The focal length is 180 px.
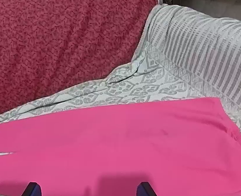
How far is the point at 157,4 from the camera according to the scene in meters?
0.706

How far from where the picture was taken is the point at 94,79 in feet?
2.264

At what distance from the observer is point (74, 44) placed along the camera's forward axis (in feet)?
2.029

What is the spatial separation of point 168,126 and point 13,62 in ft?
1.747

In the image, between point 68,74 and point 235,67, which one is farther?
point 68,74

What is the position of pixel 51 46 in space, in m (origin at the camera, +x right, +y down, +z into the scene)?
(-0.229, -0.190, 0.587)

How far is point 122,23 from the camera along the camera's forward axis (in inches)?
26.22

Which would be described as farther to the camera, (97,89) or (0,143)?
(97,89)

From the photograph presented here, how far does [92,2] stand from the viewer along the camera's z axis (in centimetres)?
60.7

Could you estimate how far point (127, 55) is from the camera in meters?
0.712

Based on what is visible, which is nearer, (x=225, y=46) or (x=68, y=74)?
(x=225, y=46)

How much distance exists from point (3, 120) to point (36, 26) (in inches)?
14.00

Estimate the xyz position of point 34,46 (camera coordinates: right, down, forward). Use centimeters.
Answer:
(-28.6, -19.3, 56.3)

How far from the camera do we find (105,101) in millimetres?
585

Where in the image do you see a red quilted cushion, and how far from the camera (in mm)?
(30,41), 553 mm

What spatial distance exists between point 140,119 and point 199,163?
18.5cm

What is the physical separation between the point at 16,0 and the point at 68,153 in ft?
1.845

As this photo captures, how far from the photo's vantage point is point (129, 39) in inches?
27.26
